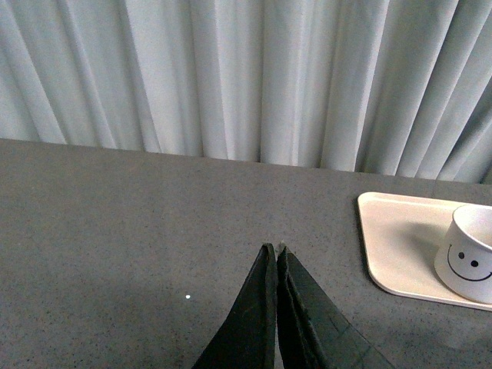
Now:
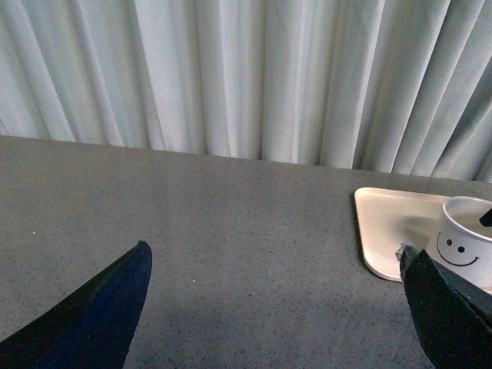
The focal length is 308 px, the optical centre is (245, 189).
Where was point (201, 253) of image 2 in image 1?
[195, 265]
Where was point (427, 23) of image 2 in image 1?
[436, 18]
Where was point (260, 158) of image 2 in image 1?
[258, 160]
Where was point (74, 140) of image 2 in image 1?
[66, 142]
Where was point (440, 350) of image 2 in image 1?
on the gripper
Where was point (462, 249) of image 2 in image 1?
[475, 263]
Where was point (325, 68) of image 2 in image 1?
[326, 67]
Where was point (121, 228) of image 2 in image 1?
[111, 238]
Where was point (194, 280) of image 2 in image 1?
[187, 296]
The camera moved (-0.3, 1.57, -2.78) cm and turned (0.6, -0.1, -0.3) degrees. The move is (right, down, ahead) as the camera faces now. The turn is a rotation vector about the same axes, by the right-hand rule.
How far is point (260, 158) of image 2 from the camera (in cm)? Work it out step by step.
Same point in image 1: (258, 160)
Lens distortion: small
Without the rotation = (258, 160) rotated by (-0.6, 0.1, 0.3) degrees = (259, 163)
Shift in y = 163 − 158 = 5 px, too small to triangulate
Estimated depth ≈ 75.1 cm
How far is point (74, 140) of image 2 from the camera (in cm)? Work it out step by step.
Same point in image 1: (66, 142)
Lens distortion: small
Without the rotation = (66, 142) rotated by (-0.6, 0.1, 0.3) degrees = (67, 144)
Shift in x = 67 − 74 = -7 px, too small to triangulate
Estimated depth ≈ 78.6 cm
